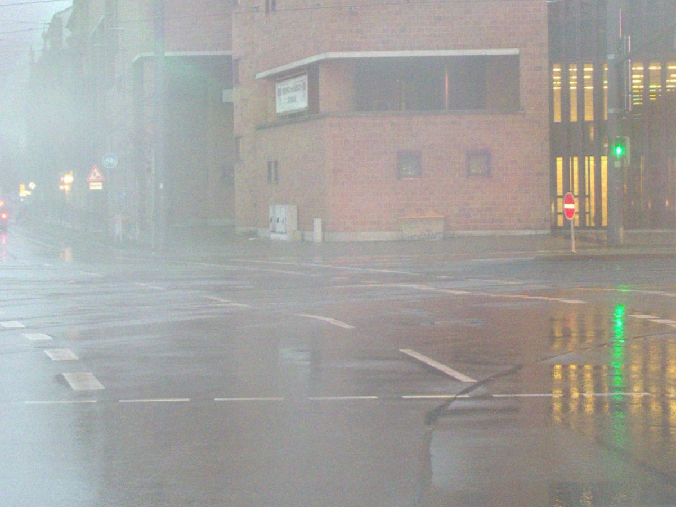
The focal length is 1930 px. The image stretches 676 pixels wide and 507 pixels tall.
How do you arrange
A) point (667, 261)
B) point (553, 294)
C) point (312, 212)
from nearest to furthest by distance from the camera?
point (553, 294) < point (667, 261) < point (312, 212)

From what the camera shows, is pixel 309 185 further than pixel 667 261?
Yes

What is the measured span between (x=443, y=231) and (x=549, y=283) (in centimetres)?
3352

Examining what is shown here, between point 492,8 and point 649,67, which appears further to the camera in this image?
point 492,8

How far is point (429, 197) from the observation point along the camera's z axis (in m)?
67.0

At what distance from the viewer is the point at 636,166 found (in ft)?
192

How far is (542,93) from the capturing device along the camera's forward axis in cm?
6659

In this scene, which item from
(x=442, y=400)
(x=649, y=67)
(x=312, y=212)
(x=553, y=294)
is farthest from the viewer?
(x=312, y=212)

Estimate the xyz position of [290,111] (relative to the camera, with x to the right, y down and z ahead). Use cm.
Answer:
(-192, -567, 7714)

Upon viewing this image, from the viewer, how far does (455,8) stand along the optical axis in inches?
2624

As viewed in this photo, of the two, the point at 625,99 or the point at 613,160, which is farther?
the point at 613,160

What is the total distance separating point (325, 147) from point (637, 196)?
14.9 meters

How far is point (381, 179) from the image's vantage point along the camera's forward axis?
67.0 metres

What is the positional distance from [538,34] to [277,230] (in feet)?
54.9

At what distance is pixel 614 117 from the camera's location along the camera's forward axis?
66270 mm

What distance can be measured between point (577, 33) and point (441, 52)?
4749mm

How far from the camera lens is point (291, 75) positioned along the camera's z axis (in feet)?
252

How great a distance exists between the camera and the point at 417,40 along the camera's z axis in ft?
219

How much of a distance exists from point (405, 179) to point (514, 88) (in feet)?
17.9

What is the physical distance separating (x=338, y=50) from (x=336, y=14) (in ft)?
4.72

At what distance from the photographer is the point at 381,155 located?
220ft

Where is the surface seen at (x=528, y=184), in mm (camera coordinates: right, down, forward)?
(6600, -2390, 66738)

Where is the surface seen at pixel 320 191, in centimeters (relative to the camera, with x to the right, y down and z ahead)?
(-65, -226, 7073)
